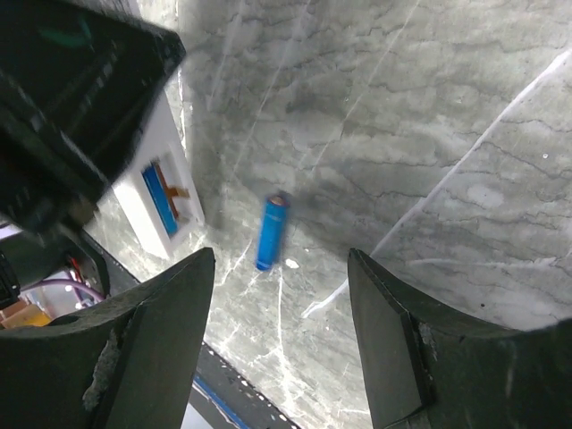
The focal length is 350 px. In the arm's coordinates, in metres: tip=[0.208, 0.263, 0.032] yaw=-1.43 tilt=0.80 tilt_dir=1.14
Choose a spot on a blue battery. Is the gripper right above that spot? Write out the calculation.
Blue battery: pixel (274, 218)
Where the gripper would land: (311, 236)
Error right in the picture ≈ -0.017 m
Error up in the picture ≈ 0.005 m
Picture right, in the arm's axes = (cos(yaw), sin(yaw)) = (cos(-1.43), sin(-1.43)) = (0.140, -0.990)
Picture up, in the arm's axes = (-sin(yaw), cos(yaw)) = (0.990, 0.140)
Move = error right × picture right + error up × picture up = -0.017 × (0.140, -0.990) + 0.005 × (0.990, 0.140) = (0.003, 0.018) m
New position = tip + move = (0.208, 0.263) + (0.003, 0.018) = (0.211, 0.281) m
Distance to move = √(0.003² + 0.018²) = 0.018 m
Lined up (within 0.02 m)? 0.018 < 0.02, so yes
